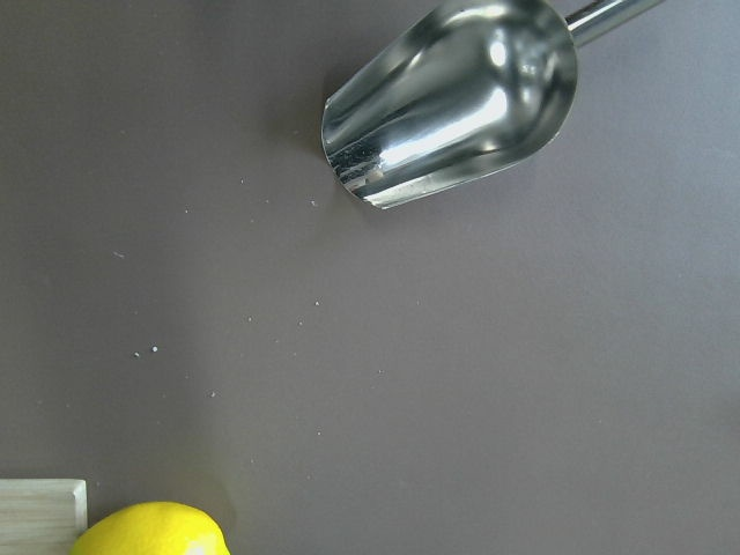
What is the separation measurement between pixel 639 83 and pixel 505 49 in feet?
0.362

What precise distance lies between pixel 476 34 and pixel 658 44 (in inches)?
5.45

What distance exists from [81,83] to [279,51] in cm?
11.3

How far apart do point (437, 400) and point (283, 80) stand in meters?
0.227

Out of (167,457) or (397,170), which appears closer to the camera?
(397,170)

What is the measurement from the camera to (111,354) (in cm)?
32.6

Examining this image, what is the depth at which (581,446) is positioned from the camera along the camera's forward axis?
15.06 inches

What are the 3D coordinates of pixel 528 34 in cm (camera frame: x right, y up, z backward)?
(8.9, 13.6, -30.1)

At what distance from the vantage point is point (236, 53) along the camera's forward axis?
312 millimetres

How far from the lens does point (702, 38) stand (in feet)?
1.156

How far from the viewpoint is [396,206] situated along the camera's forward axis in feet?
1.106

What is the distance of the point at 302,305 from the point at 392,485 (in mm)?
140

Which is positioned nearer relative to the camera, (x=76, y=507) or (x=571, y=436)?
(x=76, y=507)

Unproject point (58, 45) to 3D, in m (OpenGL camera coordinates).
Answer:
(-0.175, 0.129, -0.298)

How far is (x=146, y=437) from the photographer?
0.336 m

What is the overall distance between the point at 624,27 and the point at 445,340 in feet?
0.766

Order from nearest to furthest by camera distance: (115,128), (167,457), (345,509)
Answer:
1. (115,128)
2. (167,457)
3. (345,509)

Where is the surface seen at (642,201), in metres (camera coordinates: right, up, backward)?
(0.184, 0.050, -0.363)

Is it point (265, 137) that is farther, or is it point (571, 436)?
point (571, 436)

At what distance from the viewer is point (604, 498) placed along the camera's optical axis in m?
0.391

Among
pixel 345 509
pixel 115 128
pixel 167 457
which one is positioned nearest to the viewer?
pixel 115 128

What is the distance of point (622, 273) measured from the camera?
0.368m

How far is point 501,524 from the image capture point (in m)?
0.382
